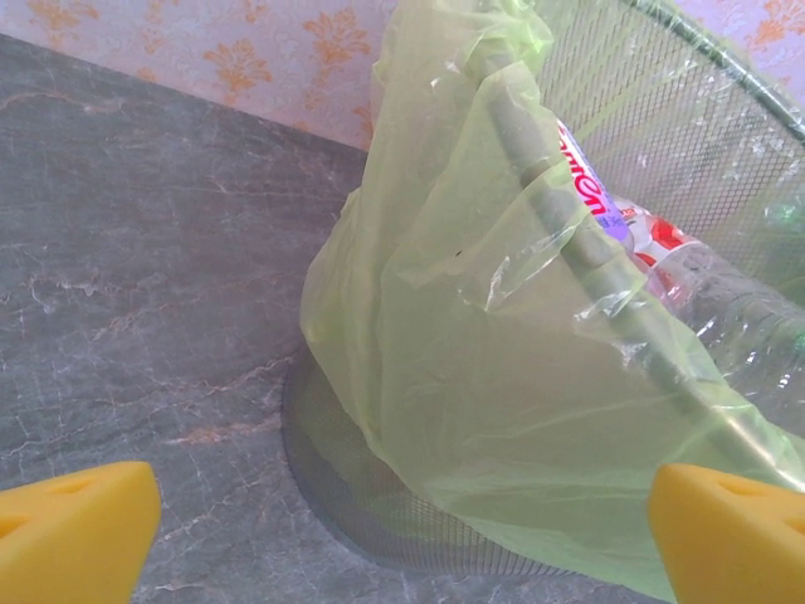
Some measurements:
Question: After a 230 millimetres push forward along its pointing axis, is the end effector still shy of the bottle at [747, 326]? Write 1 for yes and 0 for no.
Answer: 0

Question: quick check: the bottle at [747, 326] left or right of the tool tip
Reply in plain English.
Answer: Compared with the jaws, the bottle at [747, 326] is off to the right.

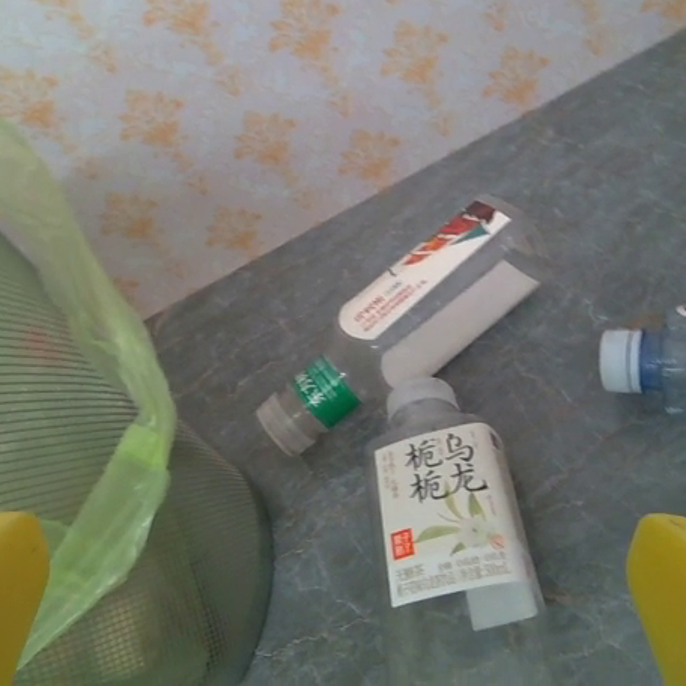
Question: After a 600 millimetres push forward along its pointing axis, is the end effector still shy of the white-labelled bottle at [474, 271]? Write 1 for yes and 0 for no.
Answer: 0

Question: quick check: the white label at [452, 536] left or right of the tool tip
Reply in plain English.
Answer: Compared with the jaws, the white label at [452, 536] is off to the right.

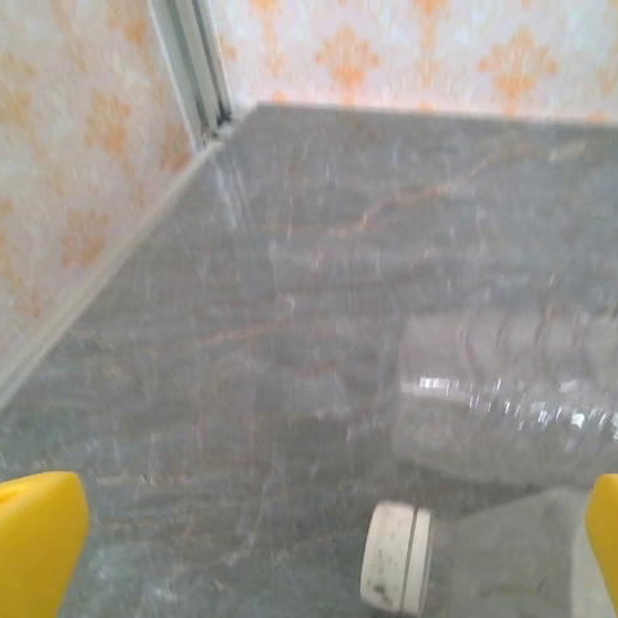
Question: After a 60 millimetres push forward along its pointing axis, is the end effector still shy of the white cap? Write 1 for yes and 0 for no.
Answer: 0

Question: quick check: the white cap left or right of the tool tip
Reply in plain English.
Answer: Compared with the jaws, the white cap is off to the right.

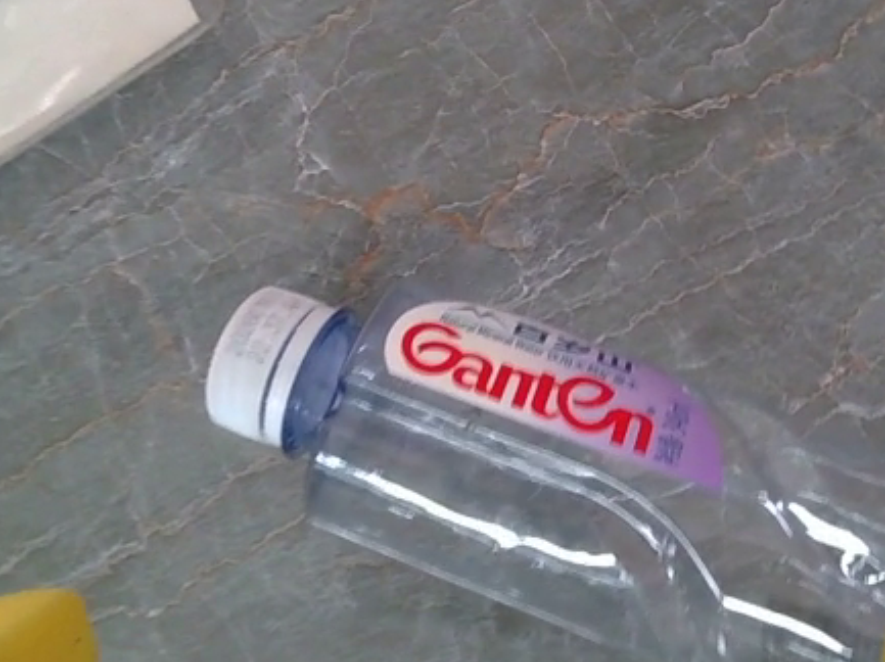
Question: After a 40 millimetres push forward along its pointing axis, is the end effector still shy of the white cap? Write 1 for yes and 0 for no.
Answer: 1

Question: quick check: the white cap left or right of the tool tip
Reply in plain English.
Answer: Compared with the jaws, the white cap is off to the left.

